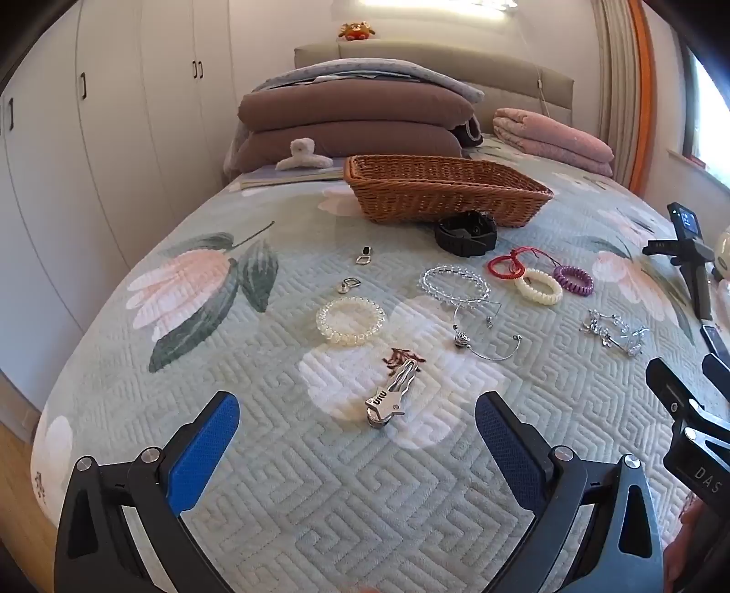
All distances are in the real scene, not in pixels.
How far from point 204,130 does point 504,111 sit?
1.747 meters

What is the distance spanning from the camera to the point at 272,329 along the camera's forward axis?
0.729ft

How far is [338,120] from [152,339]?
66.6 centimetres

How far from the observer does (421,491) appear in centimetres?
12.7

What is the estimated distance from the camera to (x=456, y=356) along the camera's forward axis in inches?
7.68

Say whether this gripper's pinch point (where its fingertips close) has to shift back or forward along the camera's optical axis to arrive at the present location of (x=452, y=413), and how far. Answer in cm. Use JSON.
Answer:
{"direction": "forward", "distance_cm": 3.1}

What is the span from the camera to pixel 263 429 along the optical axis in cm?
15.9

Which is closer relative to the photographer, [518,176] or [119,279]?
[518,176]

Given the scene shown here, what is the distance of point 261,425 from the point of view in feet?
0.525

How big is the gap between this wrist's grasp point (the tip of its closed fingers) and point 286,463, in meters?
0.069

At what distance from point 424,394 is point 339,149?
0.665 m

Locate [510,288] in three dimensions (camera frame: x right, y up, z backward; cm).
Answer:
(14.8, 2.3, -24.8)

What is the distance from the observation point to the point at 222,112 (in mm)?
1379

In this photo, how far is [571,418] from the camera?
14.5cm

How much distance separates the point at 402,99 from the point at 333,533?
81.0 cm

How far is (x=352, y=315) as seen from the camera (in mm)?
229

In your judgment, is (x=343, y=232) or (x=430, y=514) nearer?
(x=430, y=514)

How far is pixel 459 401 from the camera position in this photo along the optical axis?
0.551 feet

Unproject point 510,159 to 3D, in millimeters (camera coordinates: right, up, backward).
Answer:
(540, 543, -794)

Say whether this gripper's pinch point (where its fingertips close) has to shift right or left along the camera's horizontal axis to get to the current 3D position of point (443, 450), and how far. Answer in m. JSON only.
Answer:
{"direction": "right", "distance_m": 0.049}

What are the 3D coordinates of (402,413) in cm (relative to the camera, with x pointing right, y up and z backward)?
(2.5, -5.9, -15.6)

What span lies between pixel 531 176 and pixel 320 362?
798mm

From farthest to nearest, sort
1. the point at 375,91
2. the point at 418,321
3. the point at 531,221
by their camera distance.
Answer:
the point at 375,91
the point at 531,221
the point at 418,321

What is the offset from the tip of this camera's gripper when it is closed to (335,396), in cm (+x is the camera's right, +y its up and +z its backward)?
(-1.5, -1.9, -4.5)

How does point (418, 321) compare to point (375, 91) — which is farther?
point (375, 91)

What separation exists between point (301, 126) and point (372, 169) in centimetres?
35.5

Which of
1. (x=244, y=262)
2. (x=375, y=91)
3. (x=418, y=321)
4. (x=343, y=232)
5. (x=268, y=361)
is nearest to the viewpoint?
(x=268, y=361)
